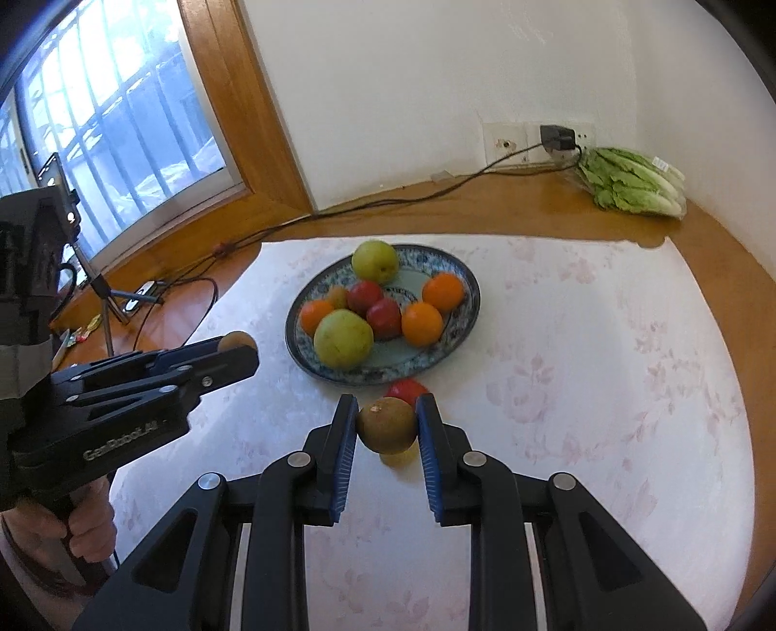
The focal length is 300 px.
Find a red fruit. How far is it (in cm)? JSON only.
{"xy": [383, 316], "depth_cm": 23.3}
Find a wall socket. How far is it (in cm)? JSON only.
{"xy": [505, 139], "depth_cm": 44.2}
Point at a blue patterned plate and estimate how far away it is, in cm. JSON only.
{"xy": [392, 360], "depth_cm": 23.2}
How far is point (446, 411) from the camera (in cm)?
19.9
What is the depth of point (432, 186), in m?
0.478
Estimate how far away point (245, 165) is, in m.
0.413
